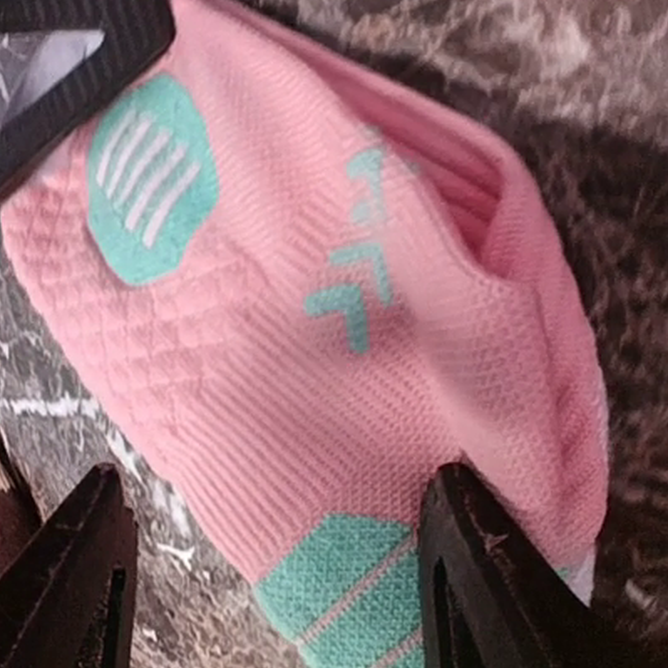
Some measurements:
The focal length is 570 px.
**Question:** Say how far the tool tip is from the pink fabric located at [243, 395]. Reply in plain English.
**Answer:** Something like 0.028 meters.

